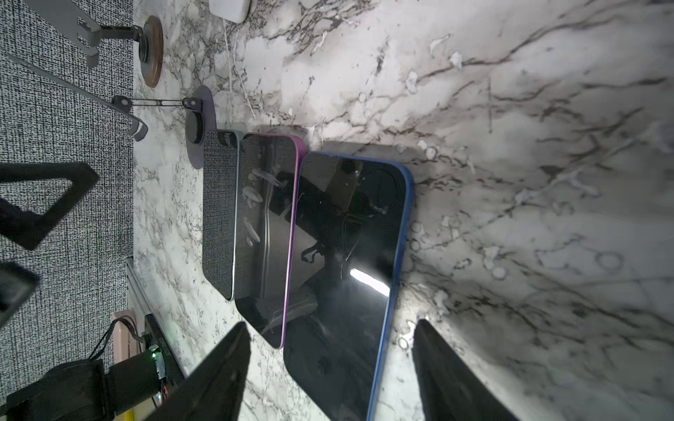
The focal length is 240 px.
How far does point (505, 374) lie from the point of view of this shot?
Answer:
0.090 m
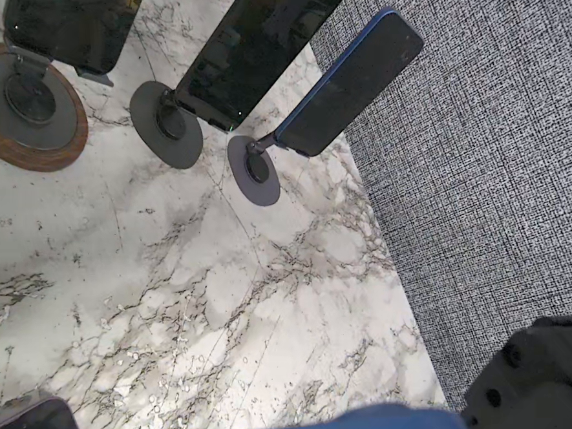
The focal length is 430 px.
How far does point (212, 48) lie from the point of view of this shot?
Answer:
0.348 m
